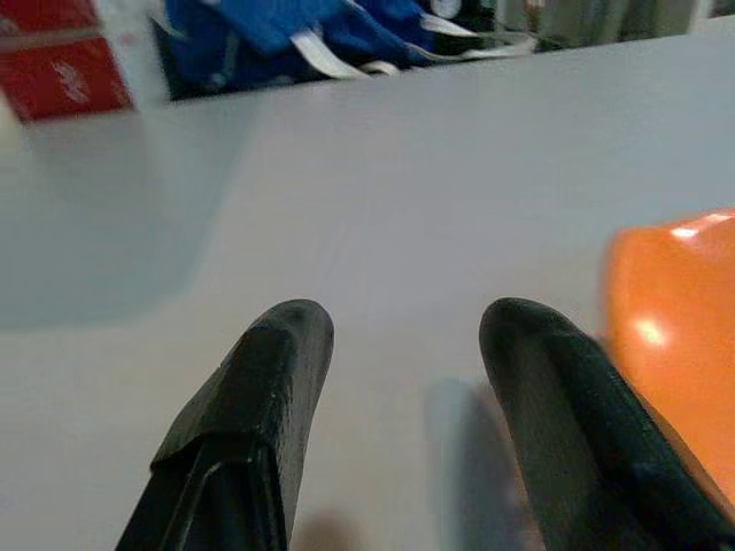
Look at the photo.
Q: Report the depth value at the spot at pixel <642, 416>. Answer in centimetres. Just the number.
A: 6.2
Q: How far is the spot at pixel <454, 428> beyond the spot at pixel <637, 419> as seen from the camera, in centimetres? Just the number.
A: 8.2
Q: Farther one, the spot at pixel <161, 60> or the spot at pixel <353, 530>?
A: spot at pixel <161, 60>
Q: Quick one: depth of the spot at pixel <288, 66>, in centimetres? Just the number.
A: 63.6
